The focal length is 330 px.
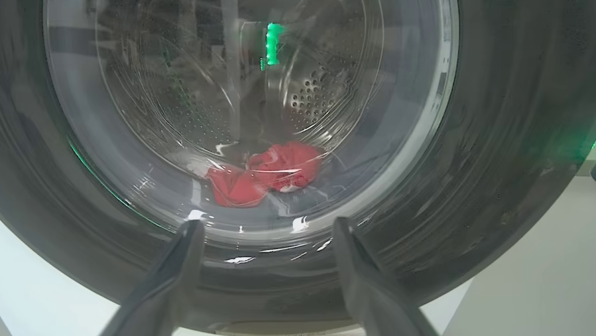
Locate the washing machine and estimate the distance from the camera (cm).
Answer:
[8, 289], 32.4 cm

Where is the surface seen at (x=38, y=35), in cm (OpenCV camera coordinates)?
(-19.4, -10.1, 22.9)

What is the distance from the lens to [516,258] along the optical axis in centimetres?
82.9

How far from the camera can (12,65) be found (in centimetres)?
21.8

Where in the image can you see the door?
[506,143]

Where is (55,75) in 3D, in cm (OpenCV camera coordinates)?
(-19.2, -7.4, 24.3)

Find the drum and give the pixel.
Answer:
(308, 97)

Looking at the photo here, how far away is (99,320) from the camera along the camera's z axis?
359 mm

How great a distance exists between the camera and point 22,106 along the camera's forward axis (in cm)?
22.5

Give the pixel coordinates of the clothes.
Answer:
(268, 172)

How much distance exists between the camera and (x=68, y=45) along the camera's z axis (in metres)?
0.242

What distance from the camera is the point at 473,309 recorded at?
26.52 inches

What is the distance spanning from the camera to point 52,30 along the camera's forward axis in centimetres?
23.6

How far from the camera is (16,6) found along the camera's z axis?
0.691 ft
